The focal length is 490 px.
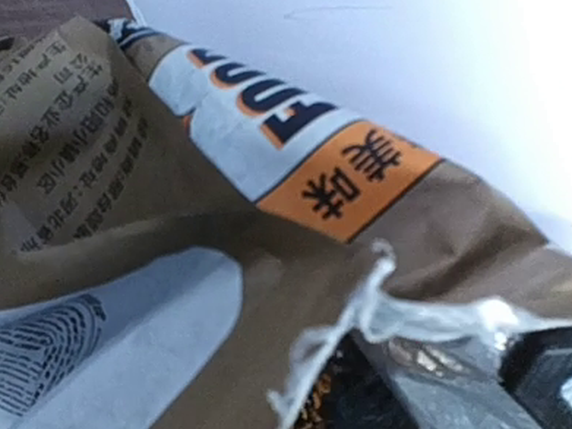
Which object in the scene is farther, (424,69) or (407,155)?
(424,69)

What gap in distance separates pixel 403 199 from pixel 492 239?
1.9cm

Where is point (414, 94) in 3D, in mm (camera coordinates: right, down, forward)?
(147, -139, 544)

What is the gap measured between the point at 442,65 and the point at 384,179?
0.486m

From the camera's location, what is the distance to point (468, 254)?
8.4 cm

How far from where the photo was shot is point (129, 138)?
0.141 metres

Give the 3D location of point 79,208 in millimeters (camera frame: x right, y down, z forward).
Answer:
(-65, -3, 148)

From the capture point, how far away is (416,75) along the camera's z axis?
53.8 cm

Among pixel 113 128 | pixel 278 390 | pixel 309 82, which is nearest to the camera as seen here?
pixel 278 390

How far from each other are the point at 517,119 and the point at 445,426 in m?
0.473

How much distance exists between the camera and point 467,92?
0.527 meters

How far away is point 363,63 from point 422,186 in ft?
1.611

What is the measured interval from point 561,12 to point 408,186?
52.1 centimetres

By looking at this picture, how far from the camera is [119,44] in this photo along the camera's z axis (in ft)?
0.465

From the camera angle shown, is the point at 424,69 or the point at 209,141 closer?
the point at 209,141

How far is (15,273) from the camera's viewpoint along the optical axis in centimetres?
10.8

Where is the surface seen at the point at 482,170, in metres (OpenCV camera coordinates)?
(0.229, -0.055, 0.547)

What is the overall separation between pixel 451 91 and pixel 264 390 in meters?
0.530

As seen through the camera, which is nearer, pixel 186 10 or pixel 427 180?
pixel 427 180

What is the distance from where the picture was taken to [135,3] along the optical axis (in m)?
0.592

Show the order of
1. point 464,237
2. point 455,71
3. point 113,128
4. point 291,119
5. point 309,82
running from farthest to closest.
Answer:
point 309,82
point 455,71
point 113,128
point 291,119
point 464,237

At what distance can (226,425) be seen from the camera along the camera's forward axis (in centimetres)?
6.9

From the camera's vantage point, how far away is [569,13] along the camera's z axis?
0.465 m
